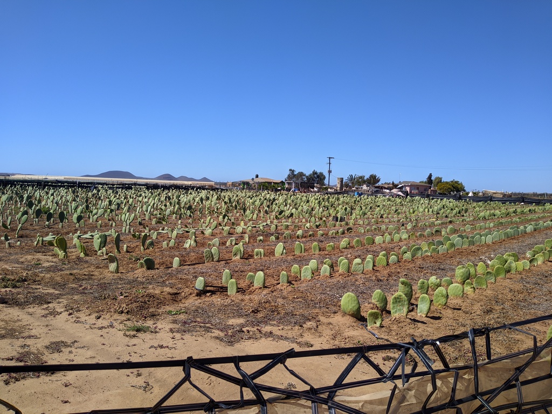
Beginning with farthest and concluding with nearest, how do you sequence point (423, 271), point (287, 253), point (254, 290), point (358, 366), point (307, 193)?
point (307, 193) > point (287, 253) > point (423, 271) > point (254, 290) > point (358, 366)

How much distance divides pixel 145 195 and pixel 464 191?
54.3 m

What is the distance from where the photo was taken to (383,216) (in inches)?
745

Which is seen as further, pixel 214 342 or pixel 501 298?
pixel 501 298

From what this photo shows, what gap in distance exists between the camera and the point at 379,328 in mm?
4469

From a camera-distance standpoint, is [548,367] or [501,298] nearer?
[548,367]

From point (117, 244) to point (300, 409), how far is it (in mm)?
7407

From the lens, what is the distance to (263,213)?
61.4 feet

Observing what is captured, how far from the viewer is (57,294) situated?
5.37 m

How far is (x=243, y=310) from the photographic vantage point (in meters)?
4.95

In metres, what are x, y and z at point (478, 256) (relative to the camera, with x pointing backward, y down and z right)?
(-8.58, 0.98, 3.99)

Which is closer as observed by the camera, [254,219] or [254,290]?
[254,290]

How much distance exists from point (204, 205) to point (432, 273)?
15775 millimetres

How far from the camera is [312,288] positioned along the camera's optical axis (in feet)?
19.3

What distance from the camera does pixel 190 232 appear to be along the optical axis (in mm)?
10883

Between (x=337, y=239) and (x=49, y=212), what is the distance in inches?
316

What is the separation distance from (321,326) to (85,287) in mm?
3282

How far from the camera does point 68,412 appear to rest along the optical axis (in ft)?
9.05

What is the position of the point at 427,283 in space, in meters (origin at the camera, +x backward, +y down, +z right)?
(-5.34, 0.94, 1.86)

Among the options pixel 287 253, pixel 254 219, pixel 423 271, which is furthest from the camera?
pixel 254 219

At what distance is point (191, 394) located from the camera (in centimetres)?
308

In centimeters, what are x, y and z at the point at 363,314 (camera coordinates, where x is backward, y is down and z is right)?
(-489, 120, 98)

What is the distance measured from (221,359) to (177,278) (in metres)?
5.11
